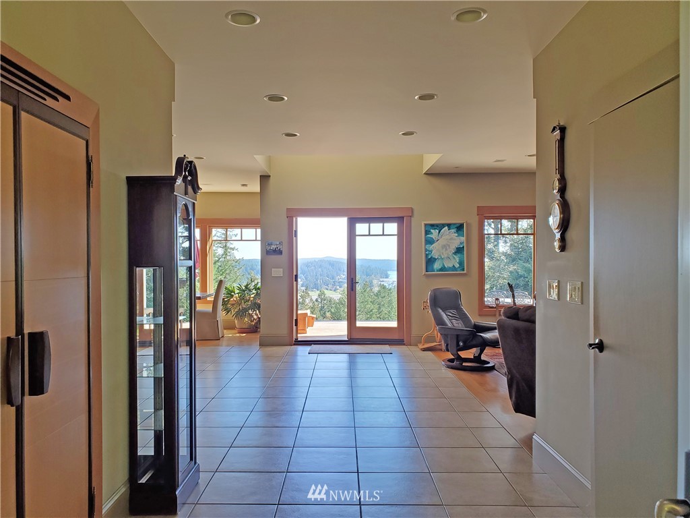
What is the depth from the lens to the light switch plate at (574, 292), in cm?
297.0
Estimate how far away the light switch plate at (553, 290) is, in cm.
328.0
